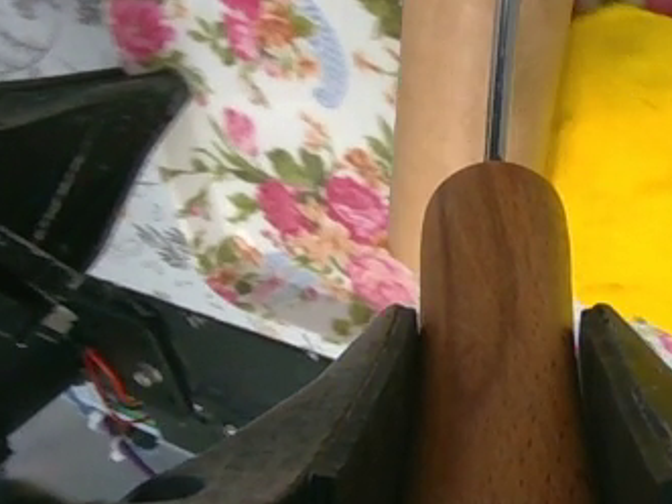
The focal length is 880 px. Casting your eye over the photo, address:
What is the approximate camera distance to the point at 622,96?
21.2 cm

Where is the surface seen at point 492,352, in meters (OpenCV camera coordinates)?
(0.022, 0.014, 0.122)

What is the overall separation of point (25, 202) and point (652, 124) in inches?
7.88

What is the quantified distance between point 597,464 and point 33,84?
0.842 feet

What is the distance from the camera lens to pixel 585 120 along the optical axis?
0.22 meters

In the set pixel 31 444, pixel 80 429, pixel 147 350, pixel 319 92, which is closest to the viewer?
pixel 319 92

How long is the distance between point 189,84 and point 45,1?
7.8 cm

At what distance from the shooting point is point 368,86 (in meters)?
0.28

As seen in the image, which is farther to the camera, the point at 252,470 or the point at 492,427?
the point at 492,427

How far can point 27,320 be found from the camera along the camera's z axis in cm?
29.5

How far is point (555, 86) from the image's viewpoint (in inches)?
8.06

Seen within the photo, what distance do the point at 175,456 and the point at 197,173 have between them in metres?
0.25

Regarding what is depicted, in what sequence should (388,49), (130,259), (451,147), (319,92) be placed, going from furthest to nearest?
(130,259), (319,92), (388,49), (451,147)

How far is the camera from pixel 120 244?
46.0 cm

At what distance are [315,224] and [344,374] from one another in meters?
0.23

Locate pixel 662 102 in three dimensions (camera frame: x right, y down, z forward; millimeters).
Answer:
(81, -37, 206)

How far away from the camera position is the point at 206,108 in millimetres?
348

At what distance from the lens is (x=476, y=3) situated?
18.3 cm

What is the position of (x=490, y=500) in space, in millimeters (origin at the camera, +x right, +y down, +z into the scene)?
(19, 30, 106)

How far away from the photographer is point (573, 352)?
0.418 feet

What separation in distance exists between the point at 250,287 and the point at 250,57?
117mm

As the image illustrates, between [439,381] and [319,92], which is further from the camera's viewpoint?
[319,92]

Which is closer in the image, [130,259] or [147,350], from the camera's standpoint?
[130,259]
